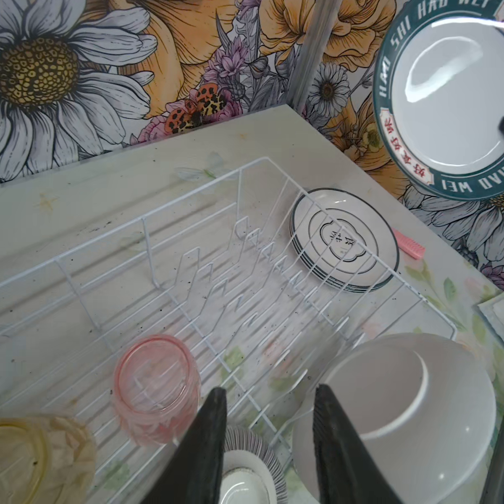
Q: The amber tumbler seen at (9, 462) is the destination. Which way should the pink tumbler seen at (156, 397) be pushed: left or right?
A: left
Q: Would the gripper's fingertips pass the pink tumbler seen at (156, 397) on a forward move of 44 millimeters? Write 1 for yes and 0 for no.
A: 0
